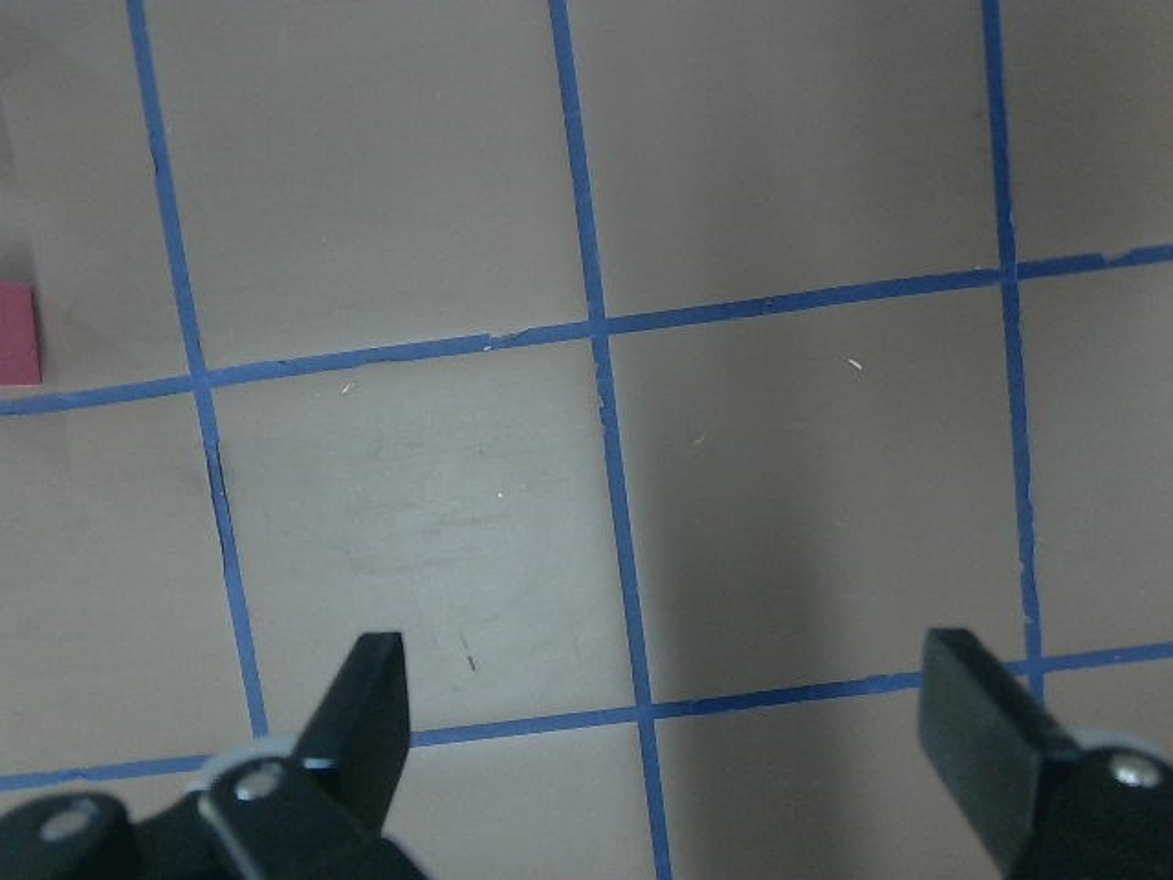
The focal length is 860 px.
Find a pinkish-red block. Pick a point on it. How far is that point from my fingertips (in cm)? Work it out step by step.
Where the fingertips would meet: pixel (663, 645), depth ~ 15.9 cm
Pinkish-red block: pixel (19, 319), depth ~ 49.7 cm
Ahead = object depth - fingertip depth = 49.7 - 15.9 = 33.8 cm
Right of the fingertips ~ -35.0 cm
Down from the fingertips ~ -10.7 cm
Total distance = sqrt(ahead**2 + right**2 + down**2) = sqrt(33.8**2 + (-35.0)**2 + (-10.7)**2) = 49.8 cm
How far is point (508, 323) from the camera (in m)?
0.501
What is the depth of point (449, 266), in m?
0.497
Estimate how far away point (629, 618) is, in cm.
52.1
